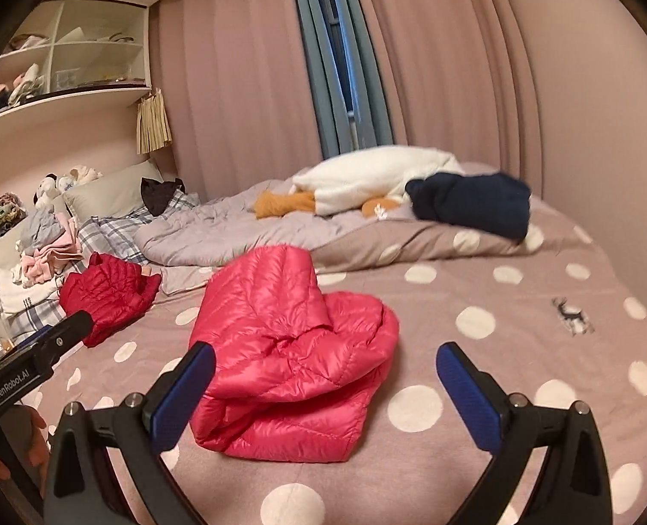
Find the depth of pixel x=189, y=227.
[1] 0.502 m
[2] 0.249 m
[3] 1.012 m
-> [3]
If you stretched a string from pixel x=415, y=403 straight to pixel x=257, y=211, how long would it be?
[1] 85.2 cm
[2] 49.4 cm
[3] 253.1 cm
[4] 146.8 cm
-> [1]
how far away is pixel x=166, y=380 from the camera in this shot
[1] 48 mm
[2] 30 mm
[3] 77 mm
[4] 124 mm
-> [3]
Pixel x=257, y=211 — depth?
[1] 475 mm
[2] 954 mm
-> [2]
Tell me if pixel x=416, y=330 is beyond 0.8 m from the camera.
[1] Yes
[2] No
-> [2]
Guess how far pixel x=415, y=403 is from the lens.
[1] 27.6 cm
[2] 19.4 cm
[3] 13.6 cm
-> [1]
